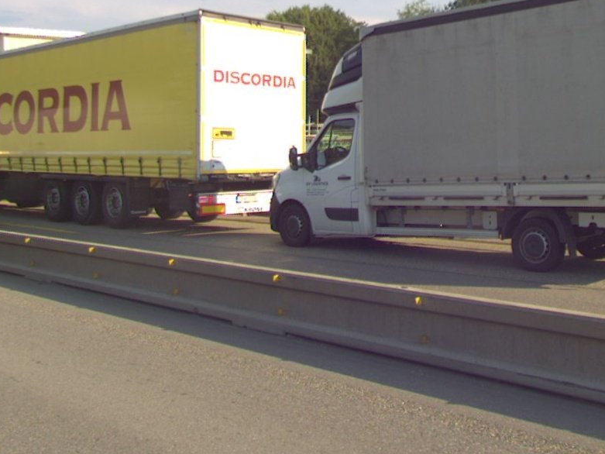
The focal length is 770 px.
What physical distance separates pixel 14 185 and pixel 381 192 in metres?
13.0

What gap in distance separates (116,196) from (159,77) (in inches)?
105

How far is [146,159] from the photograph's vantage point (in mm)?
14867

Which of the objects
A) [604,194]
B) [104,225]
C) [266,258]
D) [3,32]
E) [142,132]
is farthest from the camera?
[3,32]

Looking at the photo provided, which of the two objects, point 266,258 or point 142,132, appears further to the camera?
point 142,132

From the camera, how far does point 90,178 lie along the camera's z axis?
16411mm

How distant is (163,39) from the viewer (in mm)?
14286

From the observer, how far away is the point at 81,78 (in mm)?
16527

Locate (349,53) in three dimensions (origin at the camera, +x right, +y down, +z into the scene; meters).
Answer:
(0.72, -2.54, 11.48)

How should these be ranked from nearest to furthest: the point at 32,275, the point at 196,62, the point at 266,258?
the point at 32,275, the point at 266,258, the point at 196,62

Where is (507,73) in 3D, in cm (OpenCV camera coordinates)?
(257, -187, 938)

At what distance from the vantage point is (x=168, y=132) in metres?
14.3

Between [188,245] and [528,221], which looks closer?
[528,221]

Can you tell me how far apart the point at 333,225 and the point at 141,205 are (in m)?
5.49

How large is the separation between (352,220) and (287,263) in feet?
3.74

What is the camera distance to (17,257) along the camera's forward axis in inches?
394

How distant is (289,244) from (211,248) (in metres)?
1.40

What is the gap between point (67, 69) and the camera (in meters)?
16.9

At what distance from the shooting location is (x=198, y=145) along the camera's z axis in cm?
1382

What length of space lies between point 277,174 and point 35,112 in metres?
8.07

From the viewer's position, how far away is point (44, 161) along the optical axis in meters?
17.9

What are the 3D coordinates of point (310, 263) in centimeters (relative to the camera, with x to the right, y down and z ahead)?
(12, 49, 1110)

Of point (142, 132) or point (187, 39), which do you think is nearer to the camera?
point (187, 39)
